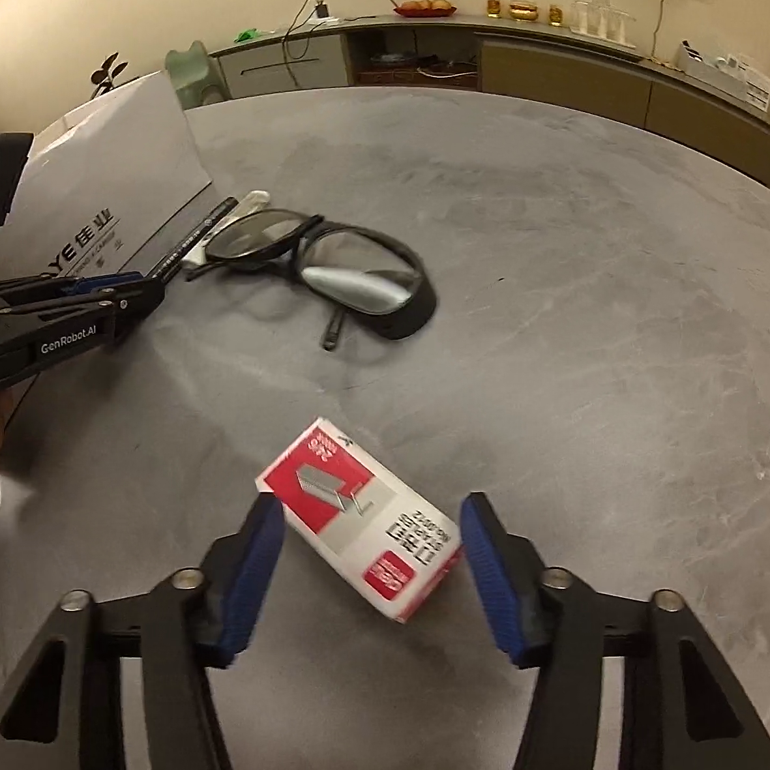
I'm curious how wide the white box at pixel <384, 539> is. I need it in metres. 0.034
